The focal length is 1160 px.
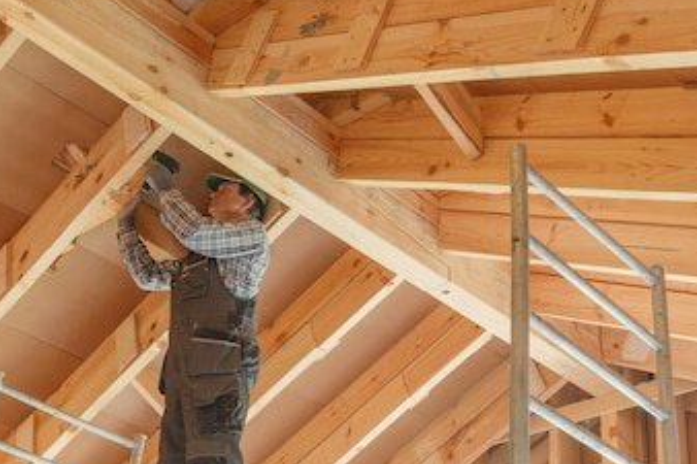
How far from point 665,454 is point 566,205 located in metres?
0.69

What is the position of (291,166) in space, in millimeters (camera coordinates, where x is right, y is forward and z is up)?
(-185, 3827, 216)

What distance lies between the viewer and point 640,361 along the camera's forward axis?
17.2 feet

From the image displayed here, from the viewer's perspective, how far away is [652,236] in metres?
3.90

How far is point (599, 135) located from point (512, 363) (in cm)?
127

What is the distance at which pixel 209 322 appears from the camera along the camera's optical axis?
3.68 metres

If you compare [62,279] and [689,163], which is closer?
[689,163]

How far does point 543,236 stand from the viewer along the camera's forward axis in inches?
166

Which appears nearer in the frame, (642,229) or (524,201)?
(524,201)

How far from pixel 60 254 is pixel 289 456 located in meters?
1.85

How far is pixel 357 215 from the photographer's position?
13.2 ft

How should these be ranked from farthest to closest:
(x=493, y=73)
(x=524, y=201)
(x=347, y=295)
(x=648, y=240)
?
(x=347, y=295)
(x=648, y=240)
(x=493, y=73)
(x=524, y=201)

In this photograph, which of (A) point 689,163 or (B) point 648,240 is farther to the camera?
(B) point 648,240

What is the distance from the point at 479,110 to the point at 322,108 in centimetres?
68

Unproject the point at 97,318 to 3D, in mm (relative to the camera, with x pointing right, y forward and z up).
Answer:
(-1013, 4719, -351)

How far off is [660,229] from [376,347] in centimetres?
177

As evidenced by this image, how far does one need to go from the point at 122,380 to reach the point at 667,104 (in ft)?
7.67

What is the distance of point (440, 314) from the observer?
5.16 meters

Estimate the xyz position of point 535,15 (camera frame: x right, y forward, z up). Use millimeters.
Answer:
(474, 2966, 549)

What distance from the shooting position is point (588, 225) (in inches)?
107

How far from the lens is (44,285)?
14.9 feet

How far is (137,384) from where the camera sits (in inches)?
191

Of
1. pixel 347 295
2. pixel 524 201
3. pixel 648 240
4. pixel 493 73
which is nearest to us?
pixel 524 201
